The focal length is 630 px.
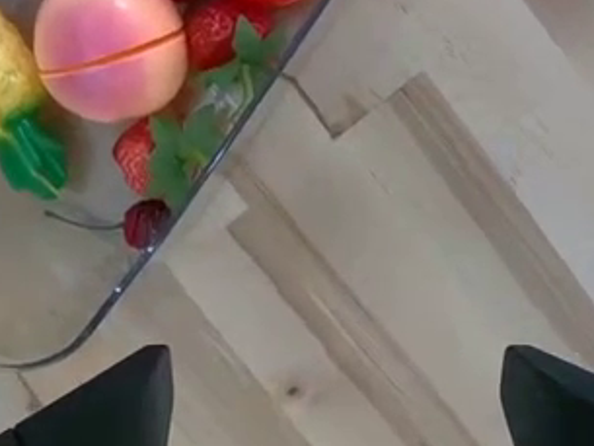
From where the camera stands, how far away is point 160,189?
0.790 ft

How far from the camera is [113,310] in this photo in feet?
0.900

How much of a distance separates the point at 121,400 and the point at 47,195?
0.607 ft

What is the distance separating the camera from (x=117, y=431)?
7.6 centimetres

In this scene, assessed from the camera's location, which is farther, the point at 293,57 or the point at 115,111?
the point at 293,57

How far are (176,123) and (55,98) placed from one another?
0.143ft

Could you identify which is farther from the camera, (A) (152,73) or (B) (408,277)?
(B) (408,277)

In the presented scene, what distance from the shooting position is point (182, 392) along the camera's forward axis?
0.276 m

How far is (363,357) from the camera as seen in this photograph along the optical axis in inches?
10.47

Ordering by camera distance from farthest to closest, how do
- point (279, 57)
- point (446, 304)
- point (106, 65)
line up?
point (446, 304) → point (279, 57) → point (106, 65)

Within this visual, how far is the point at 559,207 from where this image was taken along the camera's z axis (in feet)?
0.822

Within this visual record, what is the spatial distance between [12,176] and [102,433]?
0.632ft

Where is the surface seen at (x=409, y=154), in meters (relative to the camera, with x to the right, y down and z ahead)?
(0.045, -0.027, 0.254)

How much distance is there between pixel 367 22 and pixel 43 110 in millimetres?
127

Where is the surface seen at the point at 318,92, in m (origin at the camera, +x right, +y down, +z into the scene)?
(0.008, -0.051, 0.255)

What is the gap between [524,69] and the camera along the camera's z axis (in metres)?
0.246

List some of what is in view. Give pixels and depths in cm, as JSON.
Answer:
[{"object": "peach", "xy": [108, 45], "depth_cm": 21.4}]

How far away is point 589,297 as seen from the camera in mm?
253
